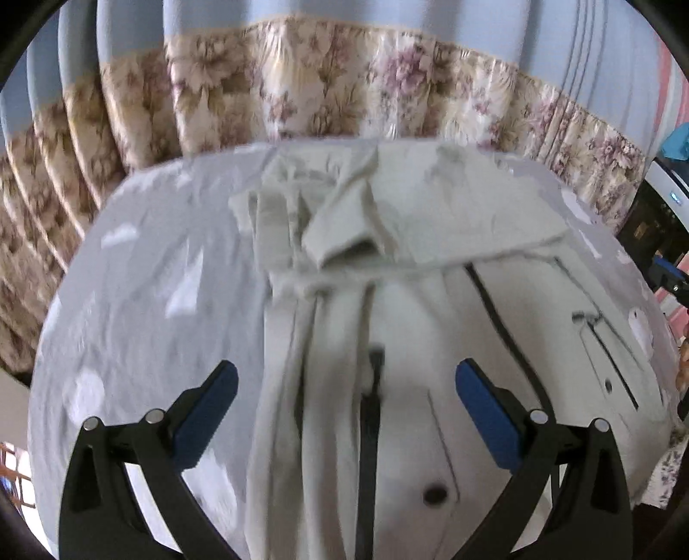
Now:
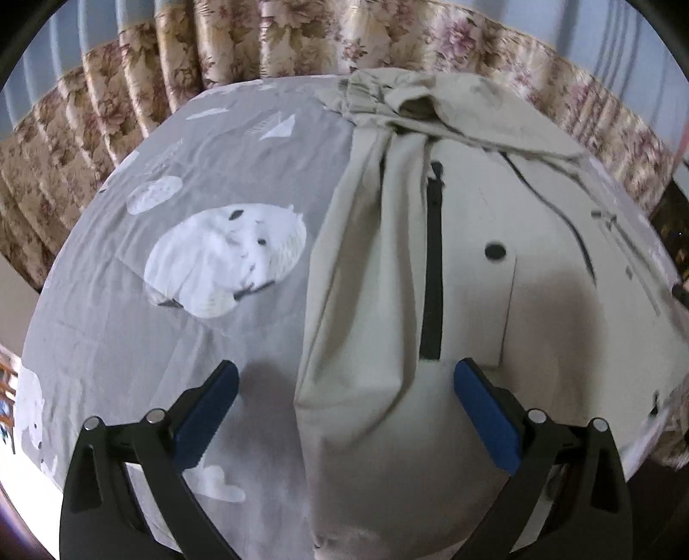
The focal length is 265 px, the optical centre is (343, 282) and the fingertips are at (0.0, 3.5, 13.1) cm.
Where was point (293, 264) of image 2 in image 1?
[232, 527]
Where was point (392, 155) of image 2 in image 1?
[314, 365]
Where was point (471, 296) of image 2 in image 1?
[402, 542]
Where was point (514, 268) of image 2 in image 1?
[454, 508]
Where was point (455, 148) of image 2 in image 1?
[403, 299]
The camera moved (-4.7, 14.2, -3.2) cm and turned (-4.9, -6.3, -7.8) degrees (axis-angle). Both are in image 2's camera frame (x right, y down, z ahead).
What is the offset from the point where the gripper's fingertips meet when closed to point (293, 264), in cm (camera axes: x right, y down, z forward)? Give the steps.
Match in image 1: (232, 527)
Lens distortion: too large to triangulate
Depth ≈ 15.5 cm
Right of the camera = (x - centre x) * depth / focal length = (293 - 343) * 15.5 / 265 = -2.9 cm
Down from the camera = (y - centre y) * depth / focal length = (264 - 282) * 15.5 / 265 = -1.1 cm
Offset = (right, down, depth) - fingertips = (-2.9, -1.1, 15.5) - (0.0, 3.5, 13.1) = (-2.9, -4.6, 2.4) cm
Is that point where the fingertips would close? no
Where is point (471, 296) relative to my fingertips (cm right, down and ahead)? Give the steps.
Match in image 1: (402, 542)
Lens distortion: too large to triangulate
Depth ≈ 13.9 cm
Right of the camera ≈ 7.3 cm
Down from the camera ≈ 0.8 cm
Offset = (right, down, depth) - fingertips = (7.3, 0.8, 13.9) - (0.0, 3.5, 13.1) = (7.3, -2.7, 0.8) cm
Is that point where the fingertips would close? no
